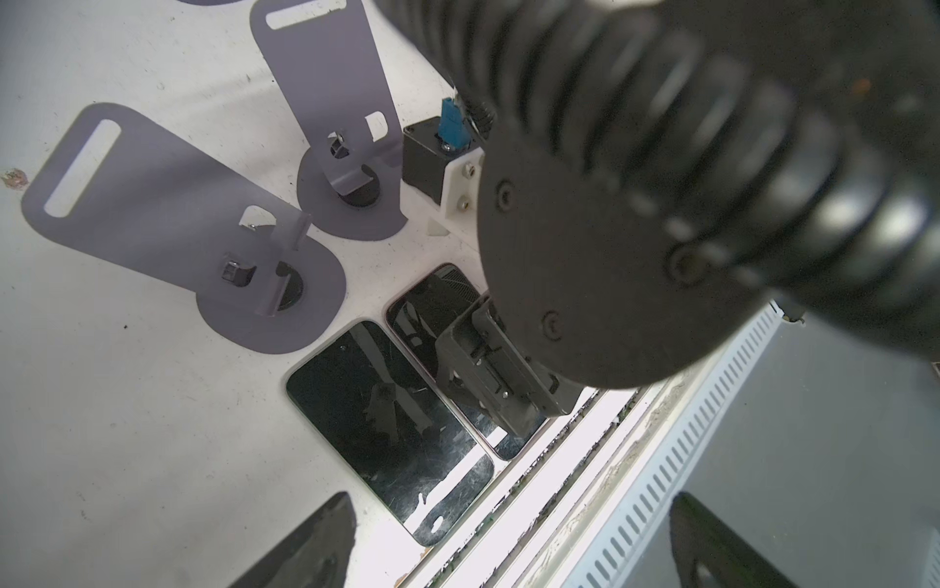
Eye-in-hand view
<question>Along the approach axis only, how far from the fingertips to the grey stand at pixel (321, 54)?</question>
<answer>That'd be 5.8 in.</answer>
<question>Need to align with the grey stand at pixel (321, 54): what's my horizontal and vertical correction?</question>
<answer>That's 3.6 in to the left and 4.9 in up.</answer>
